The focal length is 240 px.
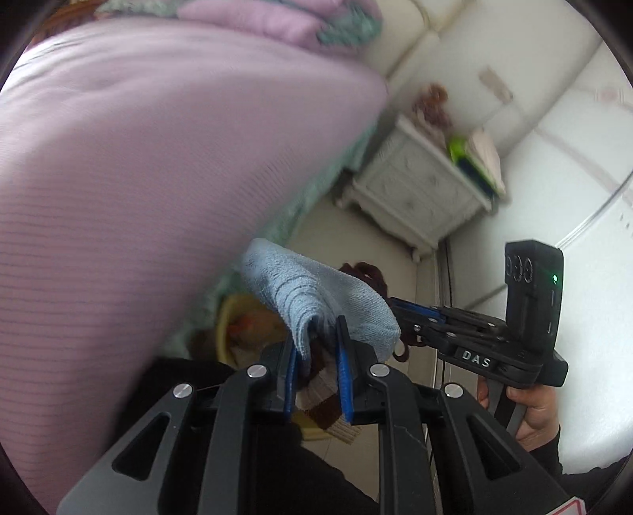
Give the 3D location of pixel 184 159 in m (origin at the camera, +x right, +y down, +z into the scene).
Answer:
(-0.075, -0.059, 0.113)

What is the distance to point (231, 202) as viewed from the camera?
0.139m

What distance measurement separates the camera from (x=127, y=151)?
0.281 feet

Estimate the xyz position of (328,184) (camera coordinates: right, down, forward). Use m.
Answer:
(0.030, -0.245, 0.712)

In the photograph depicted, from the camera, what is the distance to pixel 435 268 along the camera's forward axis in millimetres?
965

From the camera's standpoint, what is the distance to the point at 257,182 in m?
0.162

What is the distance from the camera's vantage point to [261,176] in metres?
0.166

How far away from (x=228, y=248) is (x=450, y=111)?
3.692 ft

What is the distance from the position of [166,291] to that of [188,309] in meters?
0.025

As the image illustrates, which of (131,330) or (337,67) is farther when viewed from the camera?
(337,67)

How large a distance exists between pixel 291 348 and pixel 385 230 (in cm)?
102.2

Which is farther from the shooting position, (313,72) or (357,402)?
(313,72)

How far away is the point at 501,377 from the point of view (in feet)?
0.371

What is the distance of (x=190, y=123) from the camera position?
122 millimetres

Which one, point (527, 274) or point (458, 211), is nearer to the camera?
point (527, 274)

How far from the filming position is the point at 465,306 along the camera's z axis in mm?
744

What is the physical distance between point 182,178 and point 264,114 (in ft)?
0.381

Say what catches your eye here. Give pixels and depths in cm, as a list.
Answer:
- white bedside cabinet [415,194]: 88.2 cm
- light blue cloth [317,293]: 10.0 cm
